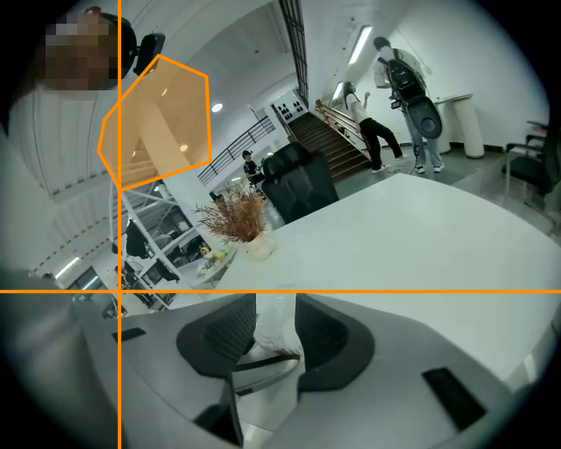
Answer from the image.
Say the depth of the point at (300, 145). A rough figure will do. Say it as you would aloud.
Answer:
Seventy-eight centimetres
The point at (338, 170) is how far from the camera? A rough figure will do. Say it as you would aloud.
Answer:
Two hundred forty-one centimetres
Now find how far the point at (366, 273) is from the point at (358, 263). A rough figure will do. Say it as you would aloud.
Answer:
Three centimetres
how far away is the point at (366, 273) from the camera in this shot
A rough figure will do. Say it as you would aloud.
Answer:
Twenty centimetres
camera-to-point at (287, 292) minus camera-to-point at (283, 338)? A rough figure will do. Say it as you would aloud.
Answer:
Eight centimetres
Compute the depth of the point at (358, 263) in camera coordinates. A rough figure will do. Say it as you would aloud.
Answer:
Twenty-three centimetres
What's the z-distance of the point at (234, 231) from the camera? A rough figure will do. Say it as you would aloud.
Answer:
Thirty-seven centimetres
